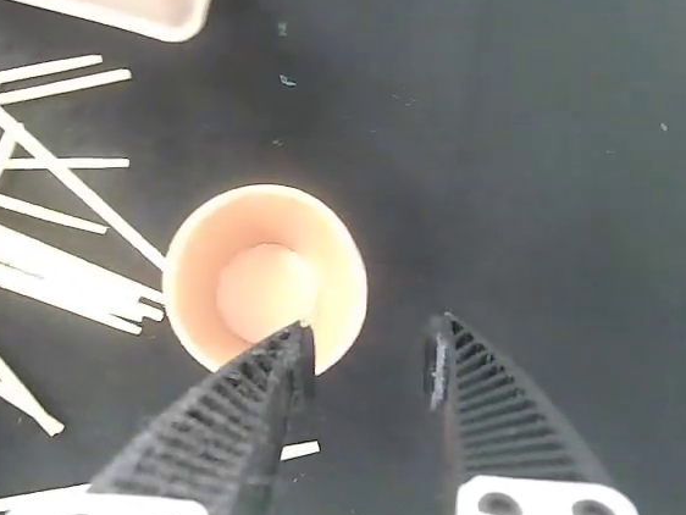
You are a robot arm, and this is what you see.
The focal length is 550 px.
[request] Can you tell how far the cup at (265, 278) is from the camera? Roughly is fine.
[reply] ~31cm
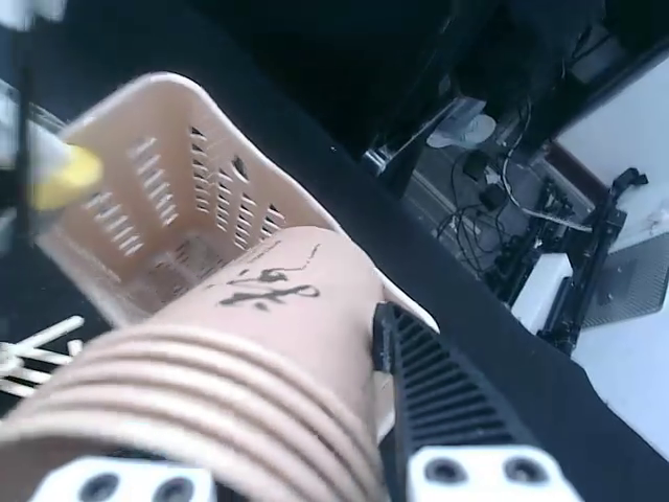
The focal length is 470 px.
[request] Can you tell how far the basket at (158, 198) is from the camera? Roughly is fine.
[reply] ~26cm
